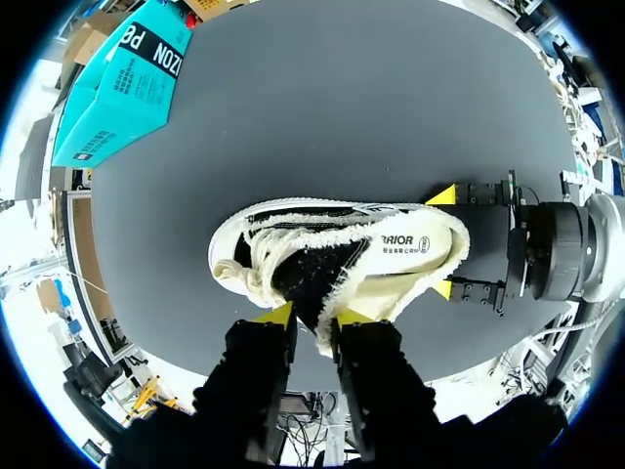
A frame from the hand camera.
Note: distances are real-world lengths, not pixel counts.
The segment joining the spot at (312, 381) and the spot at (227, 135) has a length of 0.36 meters.
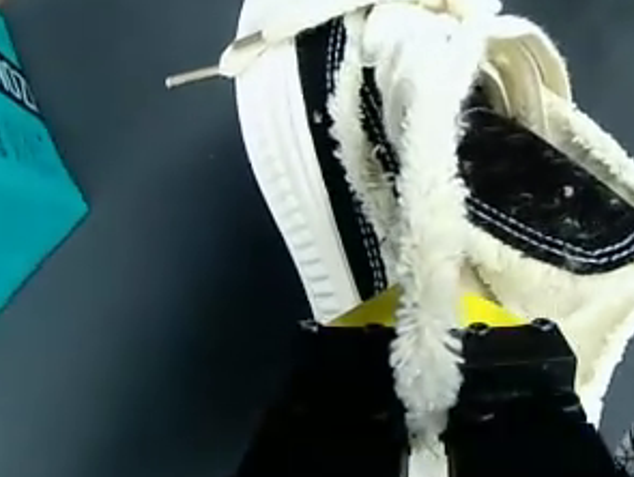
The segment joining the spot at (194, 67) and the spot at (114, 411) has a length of 0.28 meters.
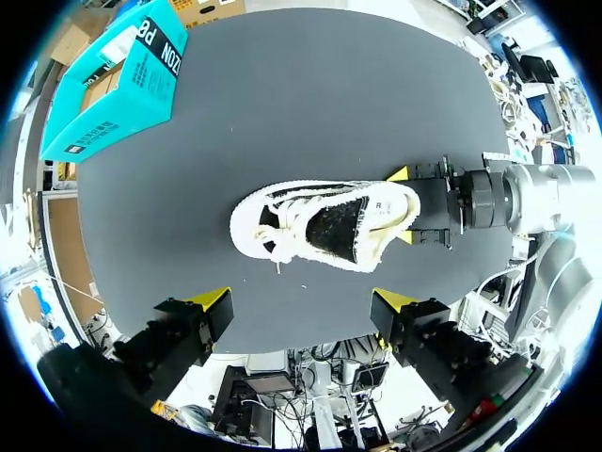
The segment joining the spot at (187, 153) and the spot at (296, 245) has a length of 0.23 meters.
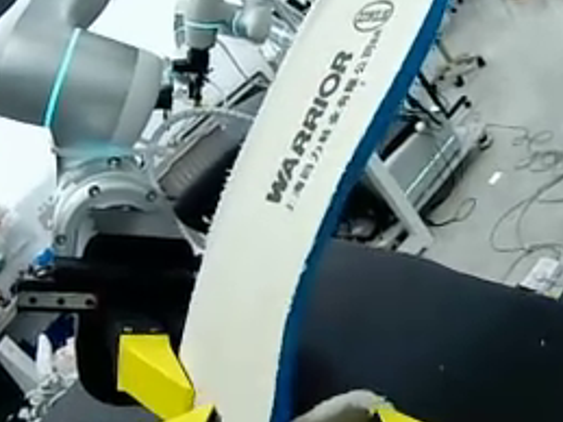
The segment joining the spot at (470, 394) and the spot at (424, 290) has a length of 0.09 meters.
